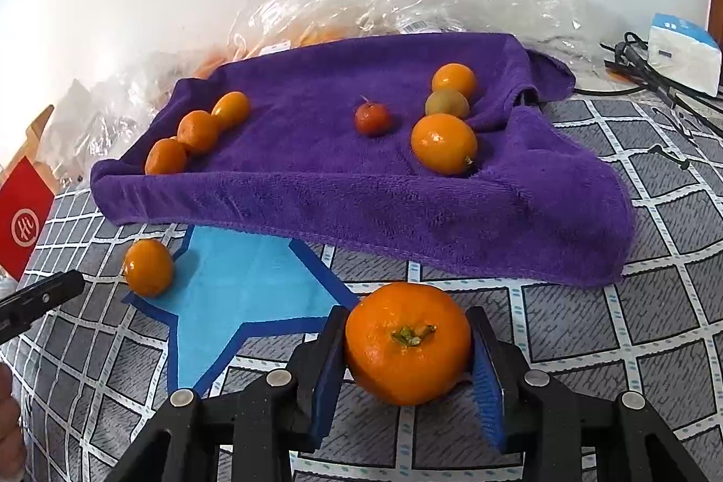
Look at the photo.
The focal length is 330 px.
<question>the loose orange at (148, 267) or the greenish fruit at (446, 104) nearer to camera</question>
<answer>loose orange</answer>
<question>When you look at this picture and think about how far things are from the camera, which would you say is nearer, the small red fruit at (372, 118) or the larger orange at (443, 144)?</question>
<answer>larger orange</answer>
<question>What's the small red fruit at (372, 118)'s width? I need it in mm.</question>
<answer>25</answer>
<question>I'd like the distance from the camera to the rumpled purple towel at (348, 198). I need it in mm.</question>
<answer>137</answer>
